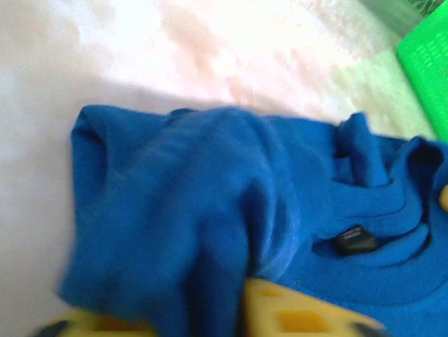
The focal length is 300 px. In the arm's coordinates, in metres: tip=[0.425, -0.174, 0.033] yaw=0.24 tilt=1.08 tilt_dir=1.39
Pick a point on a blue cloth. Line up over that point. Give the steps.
Blue cloth: pixel (195, 202)
Going straight down, the gripper lands at: (209, 292)
Offset right in the picture ≈ -0.018 m
Offset up in the picture ≈ 0.021 m
Picture right, in the arm's axes = (cos(yaw), sin(yaw)) = (cos(0.24), sin(0.24)) = (0.971, 0.238)
Picture up, in the arm's axes = (-sin(yaw), cos(yaw)) = (-0.238, 0.971)
Move = offset right × picture right + offset up × picture up = -0.018 × (0.971, 0.238) + 0.021 × (-0.238, 0.971) = (-0.022, 0.016) m
Goal = tip + move = (0.425, -0.174) + (-0.022, 0.016) = (0.403, -0.158) m
Length of the move = √((-0.022)² + 0.016²) = 0.027 m
Lined up before the move (within 0.02 m)? 0.027 ≥ 0.02, so no
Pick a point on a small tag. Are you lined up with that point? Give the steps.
Small tag: pixel (357, 241)
Going straight down, the gripper lands at: (209, 292)
Offset right in the picture ≈ 0.093 m
Offset up in the picture ≈ 0.033 m
Picture right, in the arm's axes = (cos(yaw), sin(yaw)) = (cos(0.24), sin(0.24)) = (0.971, 0.238)
Picture up, in the arm's axes = (-sin(yaw), cos(yaw)) = (-0.238, 0.971)
Move = offset right × picture right + offset up × picture up = 0.093 × (0.971, 0.238) + 0.033 × (-0.238, 0.971) = (0.082, 0.054) m
Goal = tip + move = (0.425, -0.174) + (0.082, 0.054) = (0.507, -0.120) m
Length of the move = √(0.082² + 0.054²) = 0.098 m
Lined up (within 0.02 m)? 0.098 ≥ 0.02, so no
